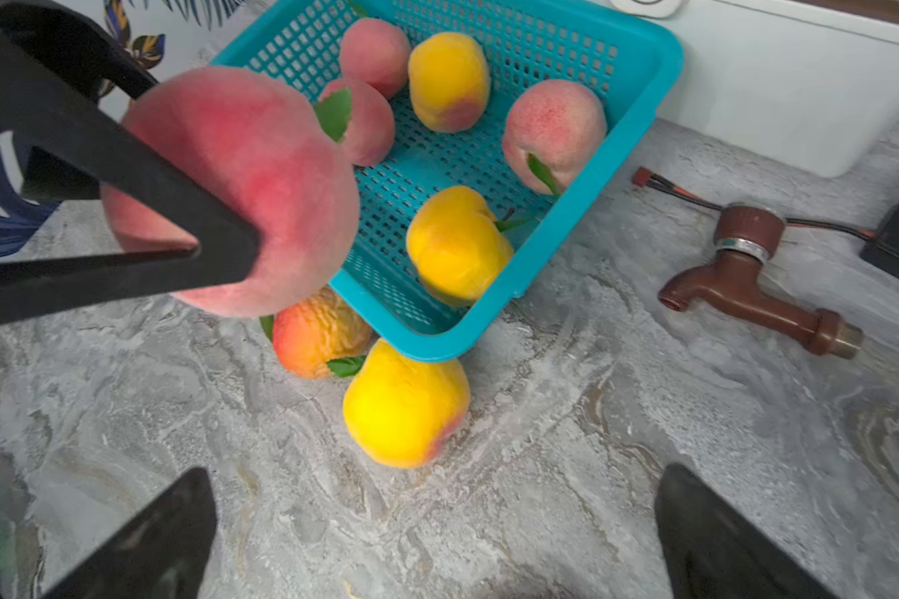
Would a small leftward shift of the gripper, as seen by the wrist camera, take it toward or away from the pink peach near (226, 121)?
Toward
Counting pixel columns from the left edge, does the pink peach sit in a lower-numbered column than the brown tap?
Yes
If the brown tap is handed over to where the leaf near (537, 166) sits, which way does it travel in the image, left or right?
Left
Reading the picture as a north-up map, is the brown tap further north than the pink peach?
No
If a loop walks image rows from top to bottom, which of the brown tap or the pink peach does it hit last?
The brown tap
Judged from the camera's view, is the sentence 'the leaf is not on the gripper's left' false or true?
True
